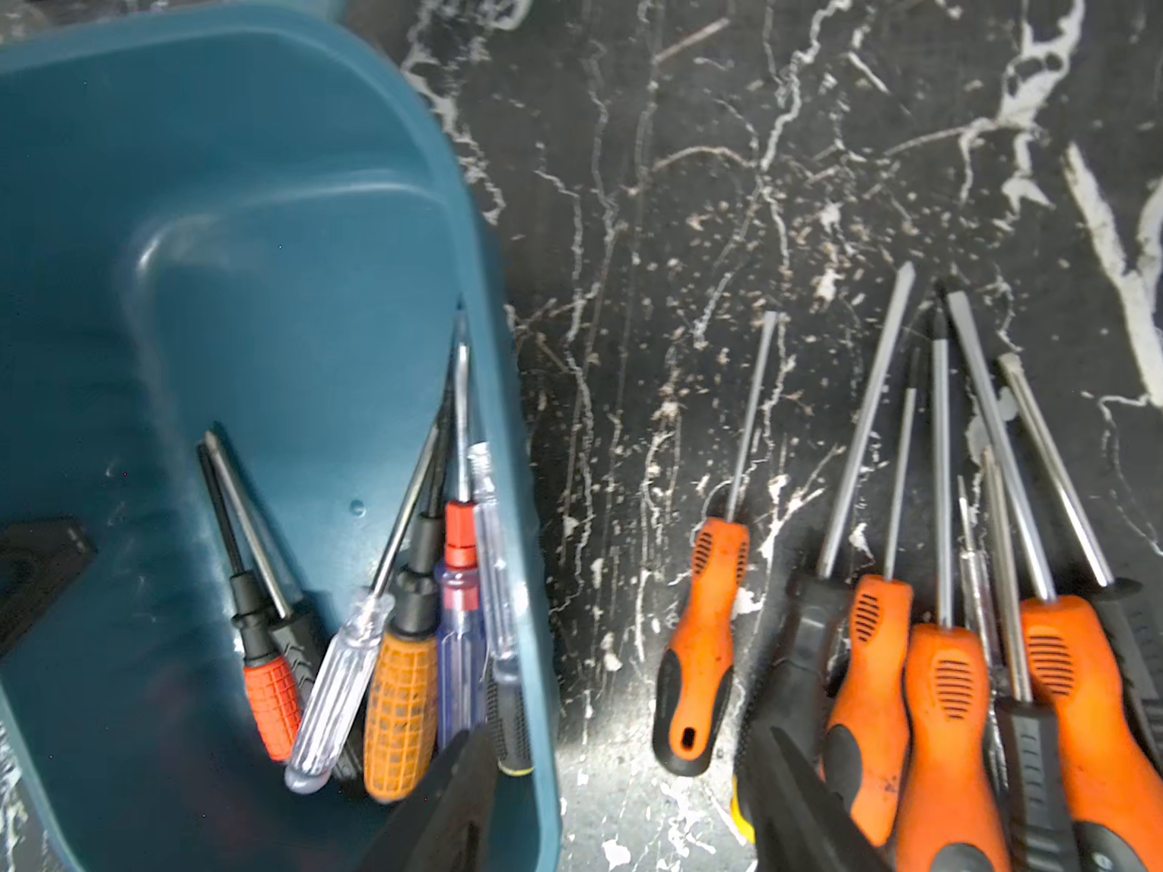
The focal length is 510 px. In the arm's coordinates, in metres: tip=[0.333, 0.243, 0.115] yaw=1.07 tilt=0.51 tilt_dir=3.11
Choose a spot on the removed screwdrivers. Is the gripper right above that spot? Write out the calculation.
Removed screwdrivers: at (947, 689)
Going straight down, the gripper lands at: (687, 616)
Offset right in the picture ≈ 0.079 m
Offset up in the picture ≈ -0.014 m
Picture right, in the arm's axes = (cos(yaw), sin(yaw)) = (cos(1.07), sin(1.07)) = (0.480, 0.877)
Picture up, in the arm's axes = (-sin(yaw), cos(yaw)) = (-0.877, 0.480)
Move = offset right × picture right + offset up × picture up = 0.079 × (0.480, 0.877) + (-0.014) × (-0.877, 0.480) = (0.050, 0.063) m
Target = tip + move = (0.333, 0.243) + (0.050, 0.063) = (0.383, 0.306) m
Distance to move = √(0.050² + 0.063²) = 0.080 m
Lined up (within 0.02 m)? 0.080 ≥ 0.02, so no
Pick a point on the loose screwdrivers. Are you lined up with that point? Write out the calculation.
Loose screwdrivers: at (459, 633)
Going straight down, the gripper lands at: (687, 616)
Offset right in the picture ≈ -0.081 m
Offset up in the picture ≈ -0.009 m
Picture right, in the arm's axes = (cos(yaw), sin(yaw)) = (cos(1.07), sin(1.07)) = (0.480, 0.877)
Picture up, in the arm's axes = (-sin(yaw), cos(yaw)) = (-0.877, 0.480)
Move = offset right × picture right + offset up × picture up = -0.081 × (0.480, 0.877) + (-0.009) × (-0.877, 0.480) = (-0.031, -0.075) m
Target = tip + move = (0.333, 0.243) + (-0.031, -0.075) = (0.302, 0.168) m
Distance to move = √((-0.031)² + (-0.075)²) = 0.081 m
Lined up (within 0.02 m)? 0.081 ≥ 0.02, so no
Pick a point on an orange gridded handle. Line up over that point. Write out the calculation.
Orange gridded handle: at (402, 704)
Going straight down, the gripper lands at: (687, 616)
Offset right in the picture ≈ -0.102 m
Offset up in the picture ≈ -0.034 m
Picture right, in the arm's axes = (cos(yaw), sin(yaw)) = (cos(1.07), sin(1.07)) = (0.480, 0.877)
Picture up, in the arm's axes = (-sin(yaw), cos(yaw)) = (-0.877, 0.480)
Move = offset right × picture right + offset up × picture up = -0.102 × (0.480, 0.877) + (-0.034) × (-0.877, 0.480) = (-0.019, -0.106) m
Target = tip + move = (0.333, 0.243) + (-0.019, -0.106) = (0.314, 0.137) m
Distance to move = √((-0.019)² + (-0.106)²) = 0.108 m
Lined up before the move (within 0.02 m)? 0.108 ≥ 0.02, so no
